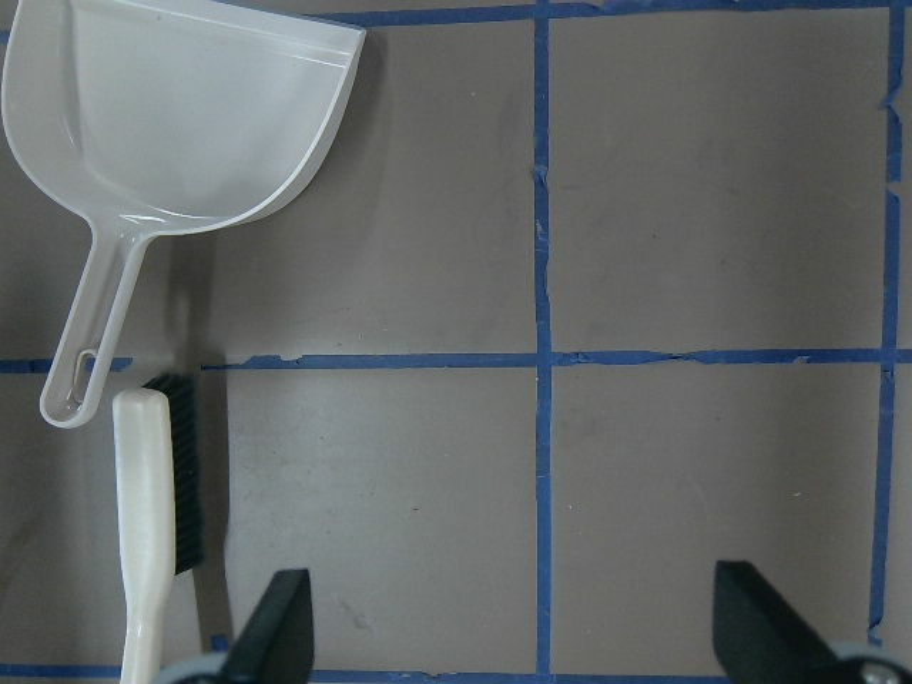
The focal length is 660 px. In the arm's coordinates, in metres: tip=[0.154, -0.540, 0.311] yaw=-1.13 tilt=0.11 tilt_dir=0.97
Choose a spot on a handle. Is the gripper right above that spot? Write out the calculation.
Handle: at (71, 395)
Where the gripper would land: (502, 414)
Error right in the image ≈ -0.263 m
Error up in the image ≈ 0.028 m
Image right, in the arm's axes = (cos(yaw), sin(yaw)) = (cos(-1.13), sin(-1.13)) = (0.427, -0.904)
Image up, in the arm's axes = (-sin(yaw), cos(yaw)) = (0.904, 0.427)
Move = error right · image right + error up · image up = -0.263 · (0.427, -0.904) + 0.028 · (0.904, 0.427) = (-0.087, 0.250) m
Target = tip + move = (0.154, -0.540) + (-0.087, 0.250) = (0.067, -0.290) m
Length of the move = √((-0.087)² + 0.250²) = 0.265 m
Lined up (within 0.02 m)? 0.265 ≥ 0.02, so no
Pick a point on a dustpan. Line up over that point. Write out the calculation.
Dustpan: at (166, 117)
Where the gripper would land: (502, 414)
Error right in the image ≈ -0.233 m
Error up in the image ≈ 0.217 m
Image right, in the arm's axes = (cos(yaw), sin(yaw)) = (cos(-1.13), sin(-1.13)) = (0.427, -0.904)
Image up, in the arm's axes = (-sin(yaw), cos(yaw)) = (0.904, 0.427)
Move = error right · image right + error up · image up = -0.233 · (0.427, -0.904) + 0.217 · (0.904, 0.427) = (0.097, 0.303) m
Target = tip + move = (0.154, -0.540) + (0.097, 0.303) = (0.251, -0.237) m
Length of the move = √(0.097² + 0.303²) = 0.318 m
Already lined up (within 0.02 m)? 0.318 ≥ 0.02, so no
